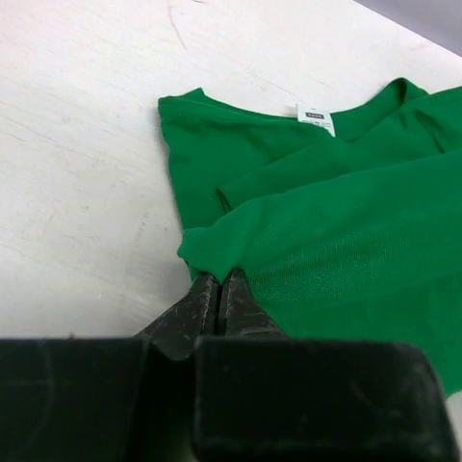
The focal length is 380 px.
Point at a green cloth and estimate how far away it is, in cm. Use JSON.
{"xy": [398, 228], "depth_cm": 15.8}
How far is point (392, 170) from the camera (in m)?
0.172
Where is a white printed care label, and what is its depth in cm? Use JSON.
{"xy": [309, 115], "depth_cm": 28.1}
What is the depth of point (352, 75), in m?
0.308
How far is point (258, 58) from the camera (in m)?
0.291
